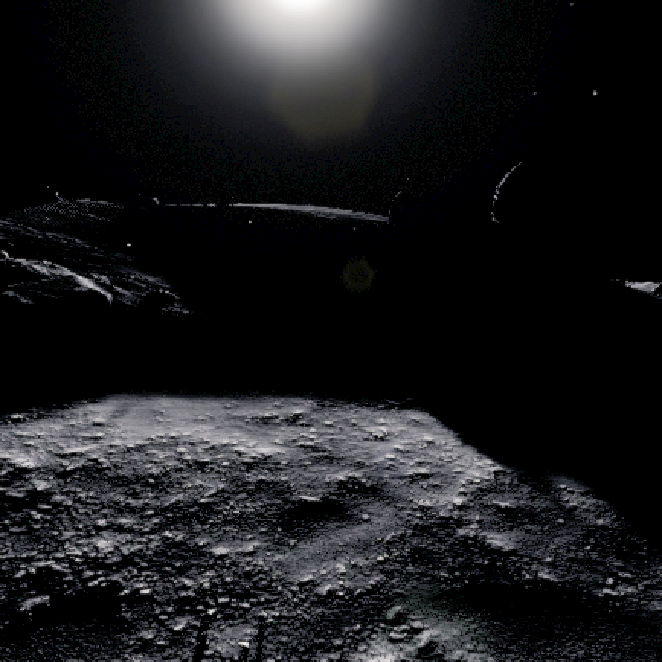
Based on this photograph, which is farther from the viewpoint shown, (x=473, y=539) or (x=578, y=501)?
(x=578, y=501)

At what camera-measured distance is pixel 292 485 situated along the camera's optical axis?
10.8ft

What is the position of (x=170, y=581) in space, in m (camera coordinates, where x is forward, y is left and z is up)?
(2.47, 0.80, -1.29)

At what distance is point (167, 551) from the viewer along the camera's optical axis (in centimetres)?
267

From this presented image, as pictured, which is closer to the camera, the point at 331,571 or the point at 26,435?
the point at 331,571

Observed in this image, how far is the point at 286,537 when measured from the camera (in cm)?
280

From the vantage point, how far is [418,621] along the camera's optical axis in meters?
2.29

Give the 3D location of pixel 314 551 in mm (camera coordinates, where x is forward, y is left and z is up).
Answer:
(2709, 81, -1274)

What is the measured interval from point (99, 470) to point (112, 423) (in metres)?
0.79

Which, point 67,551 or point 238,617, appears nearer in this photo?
point 238,617

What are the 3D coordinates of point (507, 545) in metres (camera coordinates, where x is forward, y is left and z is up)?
(2.82, -1.08, -1.34)

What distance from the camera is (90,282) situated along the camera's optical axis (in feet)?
22.1

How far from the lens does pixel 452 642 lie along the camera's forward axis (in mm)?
2177

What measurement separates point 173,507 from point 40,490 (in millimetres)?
824

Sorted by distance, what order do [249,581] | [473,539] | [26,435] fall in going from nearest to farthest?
1. [249,581]
2. [473,539]
3. [26,435]

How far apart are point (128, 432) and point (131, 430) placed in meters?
0.03

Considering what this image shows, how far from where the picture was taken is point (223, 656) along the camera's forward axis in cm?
209

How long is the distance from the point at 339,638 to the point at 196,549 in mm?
945

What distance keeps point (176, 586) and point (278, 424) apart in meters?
1.89

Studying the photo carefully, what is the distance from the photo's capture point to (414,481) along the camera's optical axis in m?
3.41

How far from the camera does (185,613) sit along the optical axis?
229cm

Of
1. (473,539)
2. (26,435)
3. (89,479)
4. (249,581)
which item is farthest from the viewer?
(26,435)

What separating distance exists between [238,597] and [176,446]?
5.14ft
